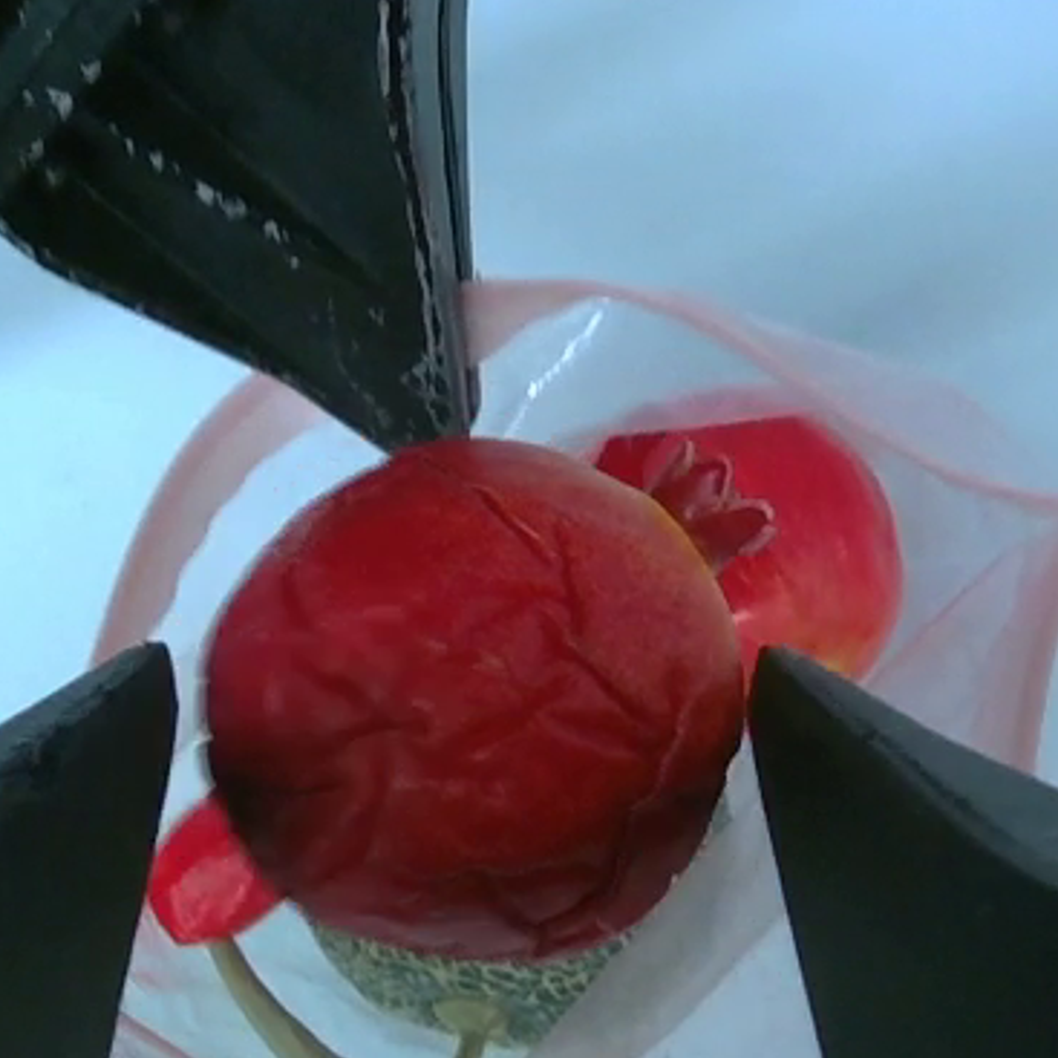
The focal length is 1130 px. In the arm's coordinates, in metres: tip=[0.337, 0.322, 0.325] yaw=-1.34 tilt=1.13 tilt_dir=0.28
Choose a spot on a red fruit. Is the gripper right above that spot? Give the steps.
Red fruit: at (474, 664)
Going straight down, the gripper lands at: (453, 645)
Error right in the image ≈ 0.005 m
Error up in the image ≈ -0.005 m
Image right, in the arm's axes = (cos(yaw), sin(yaw)) = (cos(-1.34), sin(-1.34)) = (0.229, -0.973)
Image up, in the arm's axes = (-sin(yaw), cos(yaw)) = (0.973, 0.229)
Move = error right × image right + error up × image up = 0.005 × (0.229, -0.973) + (-0.005) × (0.973, 0.229) = (-0.004, -0.006) m
New position = tip + move = (0.337, 0.322) + (-0.004, -0.006) = (0.333, 0.316) m
Length of the move = √((-0.004)² + (-0.006)²) = 0.007 m
Lined up (within 0.02 m)? 0.007 < 0.02, so yes
